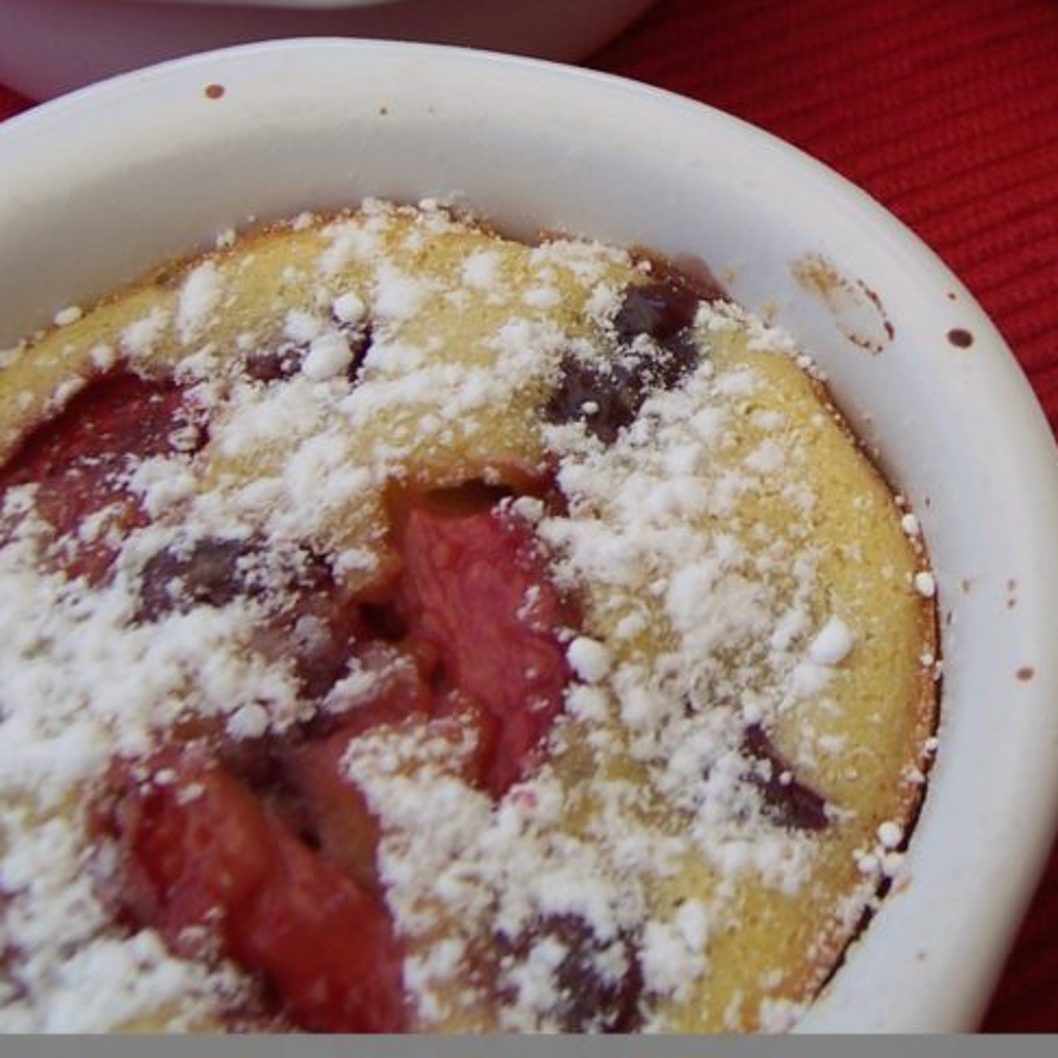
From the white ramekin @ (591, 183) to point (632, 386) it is 0.8 inches.
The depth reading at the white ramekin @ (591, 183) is 10.2 inches.
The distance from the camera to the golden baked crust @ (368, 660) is 9.2 inches.
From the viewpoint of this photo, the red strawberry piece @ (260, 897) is 8.7 inches away.
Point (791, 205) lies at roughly 10.0 inches from the camera.
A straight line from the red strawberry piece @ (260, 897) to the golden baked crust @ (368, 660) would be 0.9 inches long.
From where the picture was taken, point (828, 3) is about 12.9 inches away.
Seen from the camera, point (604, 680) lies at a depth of 9.2 inches.
